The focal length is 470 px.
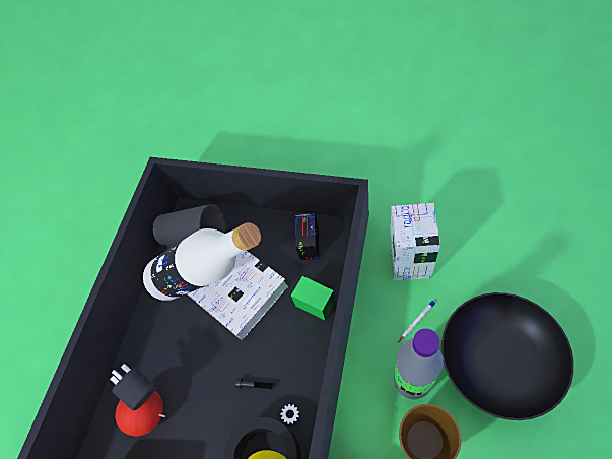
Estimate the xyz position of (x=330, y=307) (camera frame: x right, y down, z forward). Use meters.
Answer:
(0.042, 0.132, 0.792)

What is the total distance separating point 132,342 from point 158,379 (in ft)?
0.28

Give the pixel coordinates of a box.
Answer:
(307, 237)

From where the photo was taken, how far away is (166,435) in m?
0.74

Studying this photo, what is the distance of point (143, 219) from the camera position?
84.8 centimetres

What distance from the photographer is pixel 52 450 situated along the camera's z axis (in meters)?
0.69

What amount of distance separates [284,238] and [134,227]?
0.865 feet

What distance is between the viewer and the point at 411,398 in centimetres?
71.6

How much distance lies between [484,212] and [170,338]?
608 mm

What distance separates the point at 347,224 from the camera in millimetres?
879

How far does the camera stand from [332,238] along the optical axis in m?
0.87

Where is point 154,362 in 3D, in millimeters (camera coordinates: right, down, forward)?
(-255, 225, 803)

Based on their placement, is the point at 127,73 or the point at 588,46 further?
the point at 127,73

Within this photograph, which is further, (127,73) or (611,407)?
(127,73)

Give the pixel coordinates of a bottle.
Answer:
[198, 261]

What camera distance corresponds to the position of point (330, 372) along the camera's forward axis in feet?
2.10

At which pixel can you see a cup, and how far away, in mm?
[187,223], 804 mm

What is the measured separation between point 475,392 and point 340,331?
0.23 metres

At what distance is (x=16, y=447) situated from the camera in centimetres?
77.1
